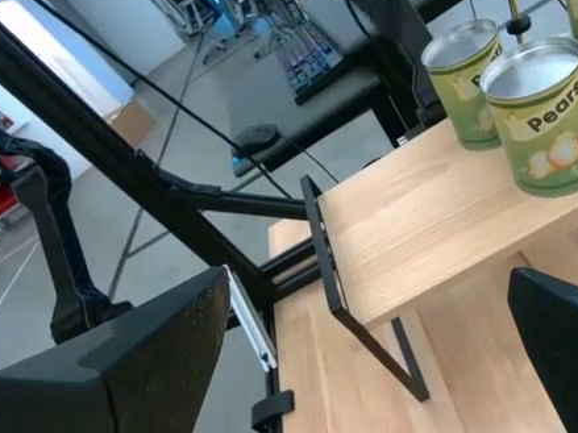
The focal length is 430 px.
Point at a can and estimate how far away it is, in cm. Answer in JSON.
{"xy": [536, 76], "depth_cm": 28.3}
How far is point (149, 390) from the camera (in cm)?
6.9
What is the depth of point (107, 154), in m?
0.468
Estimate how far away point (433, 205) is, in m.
0.395
